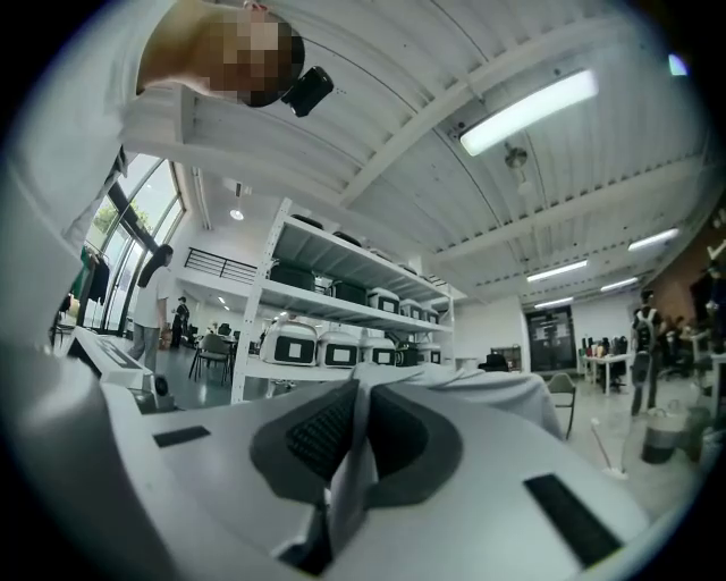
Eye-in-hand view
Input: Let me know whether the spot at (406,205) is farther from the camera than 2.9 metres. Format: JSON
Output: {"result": false}
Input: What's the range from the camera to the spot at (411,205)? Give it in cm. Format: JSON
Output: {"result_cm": 200.4}
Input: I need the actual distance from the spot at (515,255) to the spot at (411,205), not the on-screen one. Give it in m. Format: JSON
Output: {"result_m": 2.275}
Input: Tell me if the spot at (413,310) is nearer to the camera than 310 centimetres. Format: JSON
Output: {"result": true}
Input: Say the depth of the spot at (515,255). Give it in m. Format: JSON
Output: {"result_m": 2.515}
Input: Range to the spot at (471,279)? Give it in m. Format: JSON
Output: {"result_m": 3.585}
